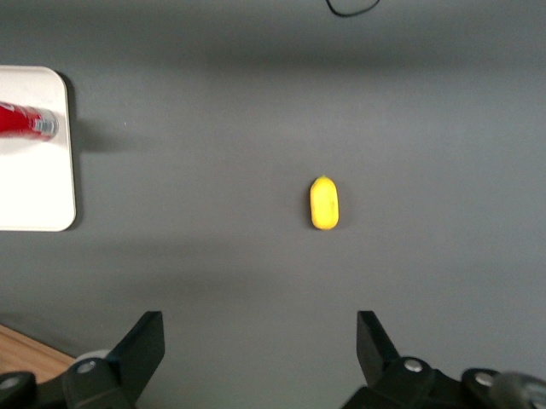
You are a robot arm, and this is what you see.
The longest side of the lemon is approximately 8.7 centimetres.
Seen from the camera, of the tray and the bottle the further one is the tray.
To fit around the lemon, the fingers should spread 4.6 centimetres.
